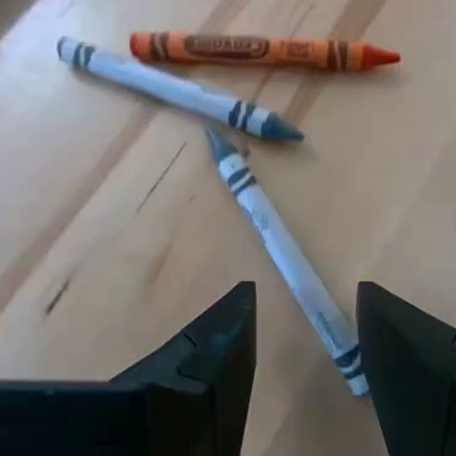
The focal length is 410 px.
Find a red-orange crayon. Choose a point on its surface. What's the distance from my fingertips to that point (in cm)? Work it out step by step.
Where the fingertips would meet: at (311, 303), depth ~ 11.0 cm
Red-orange crayon: at (160, 46), depth ~ 13.9 cm
Ahead = object depth - fingertip depth = 13.9 - 11.0 = 2.9 cm
Right of the fingertips ~ -4.9 cm
Down from the fingertips ~ -8.2 cm
Straight-line distance = sqrt(ahead**2 + right**2 + down**2) = sqrt(2.9**2 + (-4.9)**2 + (-8.2)**2) = 10.0 cm
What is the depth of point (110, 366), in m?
0.12
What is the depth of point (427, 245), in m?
0.12
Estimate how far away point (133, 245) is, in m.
0.13
